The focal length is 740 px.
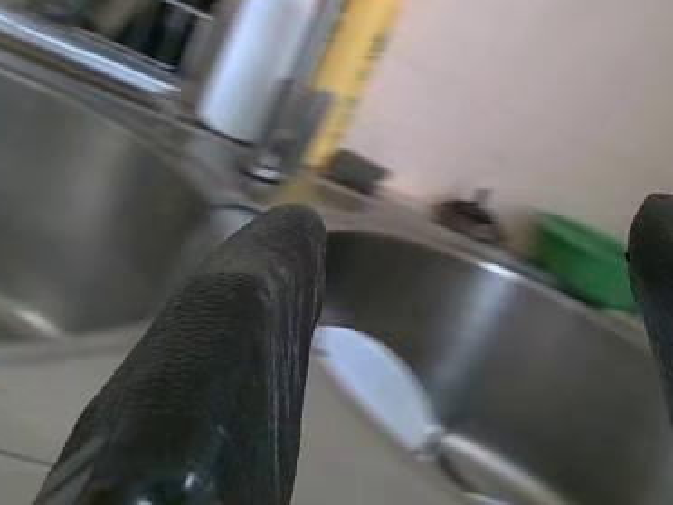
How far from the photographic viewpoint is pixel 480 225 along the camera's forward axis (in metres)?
0.651

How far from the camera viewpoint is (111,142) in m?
0.512

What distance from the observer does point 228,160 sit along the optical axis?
541 mm

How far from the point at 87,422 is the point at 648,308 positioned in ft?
0.220

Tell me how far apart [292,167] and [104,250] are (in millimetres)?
136

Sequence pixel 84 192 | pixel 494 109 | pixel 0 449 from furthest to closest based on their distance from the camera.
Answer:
1. pixel 494 109
2. pixel 84 192
3. pixel 0 449

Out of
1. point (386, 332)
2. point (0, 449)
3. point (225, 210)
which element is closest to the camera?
point (0, 449)

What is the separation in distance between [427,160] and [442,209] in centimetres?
4.8

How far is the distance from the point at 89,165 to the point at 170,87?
87 millimetres

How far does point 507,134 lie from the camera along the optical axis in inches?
26.70

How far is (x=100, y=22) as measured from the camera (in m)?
0.535

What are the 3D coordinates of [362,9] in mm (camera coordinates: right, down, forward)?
(21, -194, 572)

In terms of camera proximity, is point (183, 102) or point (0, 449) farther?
point (183, 102)

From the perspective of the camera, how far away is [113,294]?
48.9cm

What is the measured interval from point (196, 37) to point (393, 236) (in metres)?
0.213

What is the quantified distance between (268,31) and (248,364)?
517 mm

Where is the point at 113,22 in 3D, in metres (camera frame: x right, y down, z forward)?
(-0.161, -0.167, 0.535)

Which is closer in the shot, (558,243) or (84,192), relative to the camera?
(84,192)

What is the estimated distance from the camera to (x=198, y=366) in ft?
0.211

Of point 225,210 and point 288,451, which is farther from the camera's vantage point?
point 225,210

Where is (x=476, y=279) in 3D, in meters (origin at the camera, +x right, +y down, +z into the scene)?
(0.116, 0.022, 0.599)

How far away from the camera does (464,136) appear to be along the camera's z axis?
2.198 feet

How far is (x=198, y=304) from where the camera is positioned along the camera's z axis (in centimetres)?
7.2
